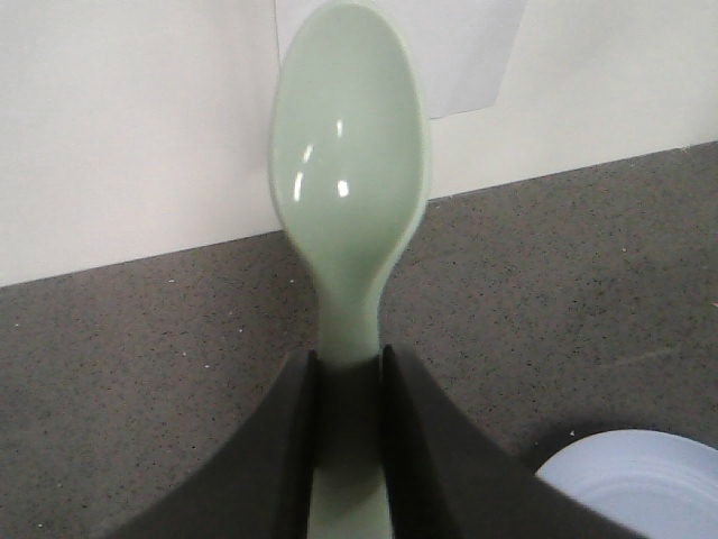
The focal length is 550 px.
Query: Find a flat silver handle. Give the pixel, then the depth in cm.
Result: There isn't a flat silver handle in this view.
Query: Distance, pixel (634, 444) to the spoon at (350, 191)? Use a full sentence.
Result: As the crow flies, pixel (634, 444) to the spoon at (350, 191) is 39.8 centimeters.
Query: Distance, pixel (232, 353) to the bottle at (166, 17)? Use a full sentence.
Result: I don't see the bottle anywhere in the frame.
